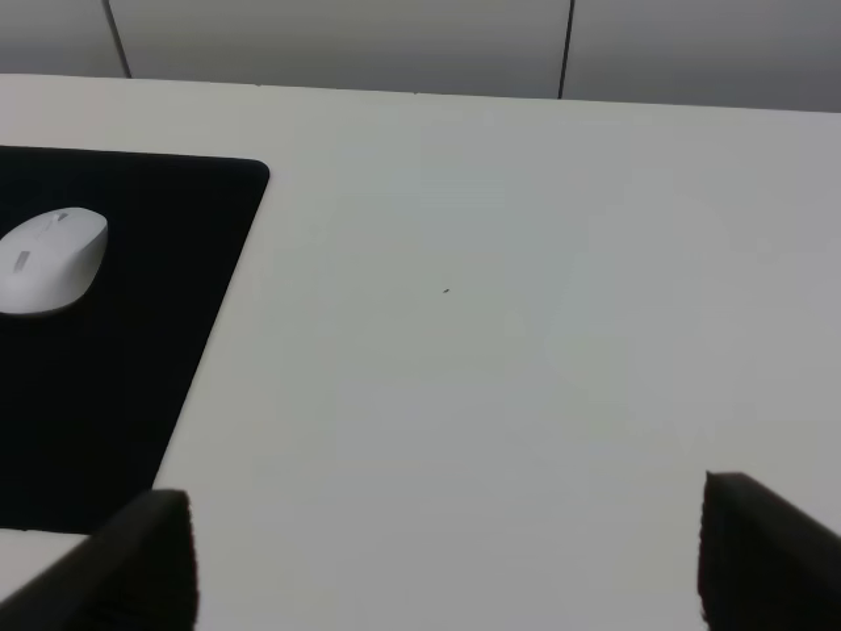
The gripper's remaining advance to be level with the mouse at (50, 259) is 0.377 metres.
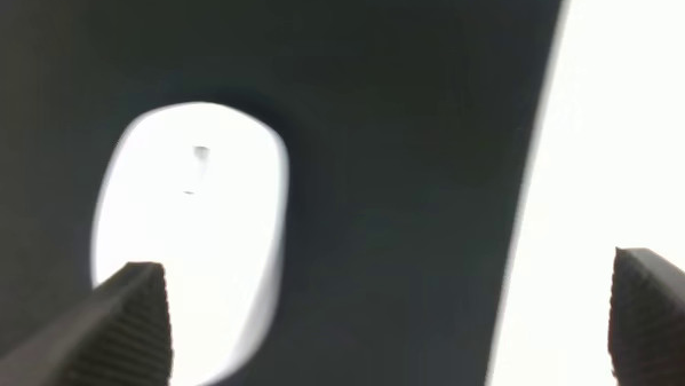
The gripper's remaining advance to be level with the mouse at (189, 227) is 0.129 metres.
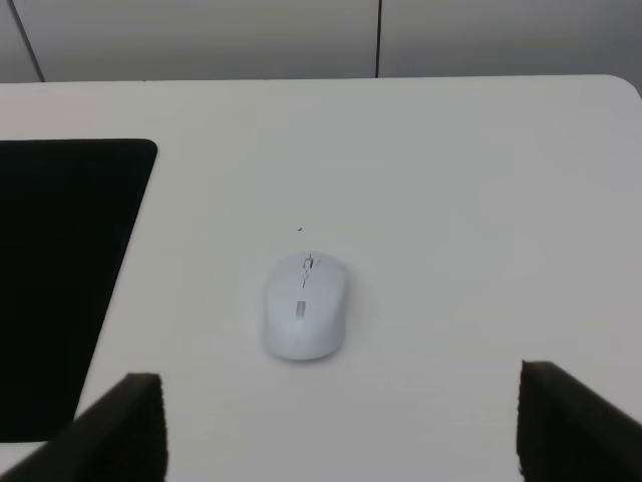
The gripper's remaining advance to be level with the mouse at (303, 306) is 0.276 metres.
